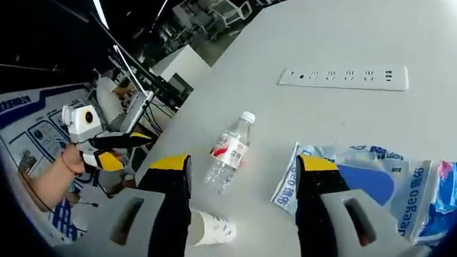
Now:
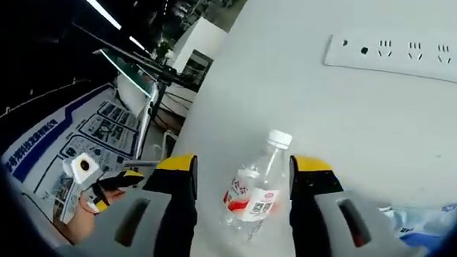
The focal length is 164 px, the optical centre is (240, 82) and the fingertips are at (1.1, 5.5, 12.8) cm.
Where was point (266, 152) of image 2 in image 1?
[240, 122]
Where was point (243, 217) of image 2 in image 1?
[223, 159]
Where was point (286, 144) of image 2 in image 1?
[251, 120]
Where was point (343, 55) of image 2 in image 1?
[290, 79]
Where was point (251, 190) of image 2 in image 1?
[230, 141]
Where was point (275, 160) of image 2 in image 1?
[245, 127]
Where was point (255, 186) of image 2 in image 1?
[233, 138]
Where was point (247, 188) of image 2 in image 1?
[228, 140]
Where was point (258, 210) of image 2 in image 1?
[233, 156]
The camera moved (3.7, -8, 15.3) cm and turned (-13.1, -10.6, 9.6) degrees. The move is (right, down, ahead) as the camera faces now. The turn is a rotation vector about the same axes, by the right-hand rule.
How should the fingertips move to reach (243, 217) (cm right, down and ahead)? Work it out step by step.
Same point in image 1: (223, 159)
Lens distortion: too large to triangulate
Estimated depth ≈ 13.8 cm
Right of the camera ≈ 0.4 cm
Down from the camera ≈ 15.2 cm
From the fingertips = (right, down, depth) - fingertips = (0.4, 15.2, 13.8) - (1.1, 5.5, 12.8) = (-0.7, 9.7, 1.0) cm
Between the fingers? no
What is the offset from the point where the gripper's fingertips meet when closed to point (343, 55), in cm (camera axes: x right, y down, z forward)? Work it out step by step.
Same point in image 1: (290, 79)
Lens distortion: too large to triangulate
Estimated depth ≈ 18.6 cm
Right of the camera ≈ 13.8 cm
Down from the camera ≈ -3.7 cm
From the fingertips = (right, down, depth) - fingertips = (13.8, -3.7, 18.6) - (1.1, 5.5, 12.8) = (12.7, -9.2, 5.8) cm
Between the fingers? no
